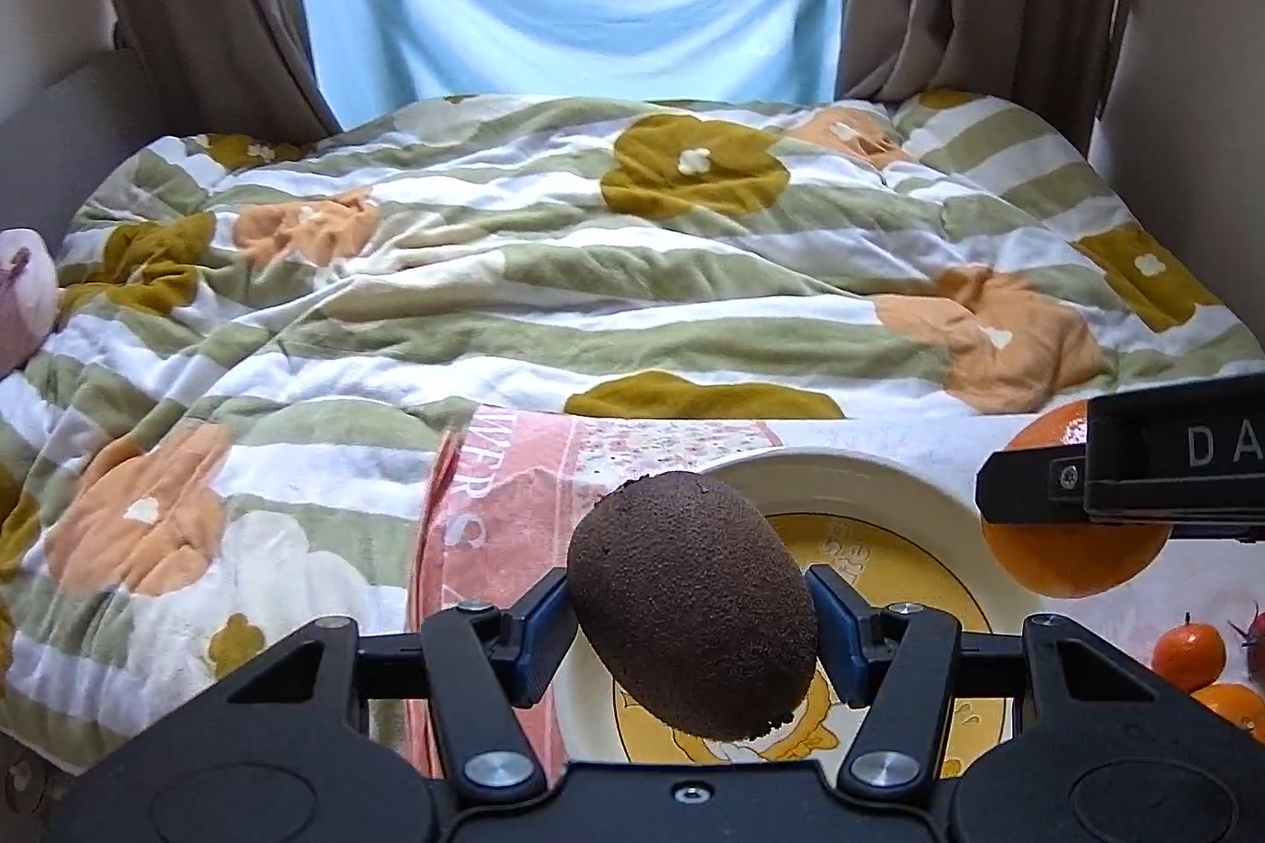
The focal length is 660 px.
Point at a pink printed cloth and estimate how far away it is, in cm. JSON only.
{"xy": [514, 483], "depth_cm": 31.6}
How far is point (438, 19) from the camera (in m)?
1.124
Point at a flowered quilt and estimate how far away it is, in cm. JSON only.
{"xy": [280, 325], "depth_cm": 70.9}
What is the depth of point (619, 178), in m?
0.870
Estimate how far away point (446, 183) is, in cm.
87.6
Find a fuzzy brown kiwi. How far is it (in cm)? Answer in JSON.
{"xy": [689, 598], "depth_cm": 12.0}
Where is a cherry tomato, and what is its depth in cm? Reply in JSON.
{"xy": [1191, 653], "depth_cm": 21.6}
